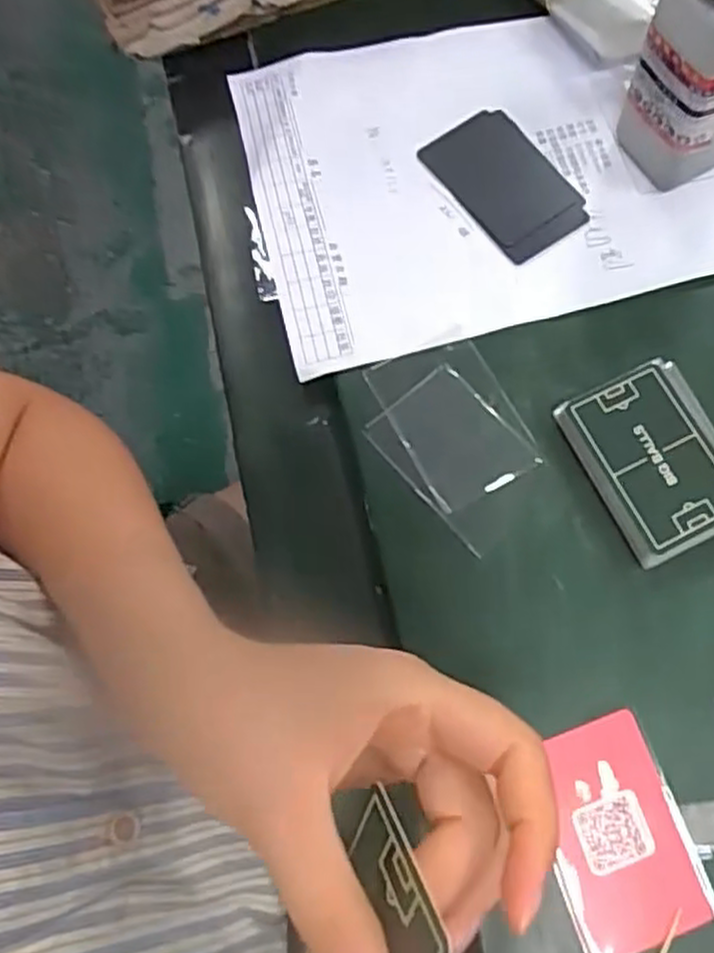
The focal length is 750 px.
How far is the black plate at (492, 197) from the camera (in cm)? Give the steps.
Endpoints: (454, 127), (558, 242)
Real size ≈ 9.0 cm
Size in the image = √((558 − 454)² + (242 − 127)²) = 155 px
Depth = focal length × real size / size in the image = 750 × 9.0 / 155 = 43.5 cm
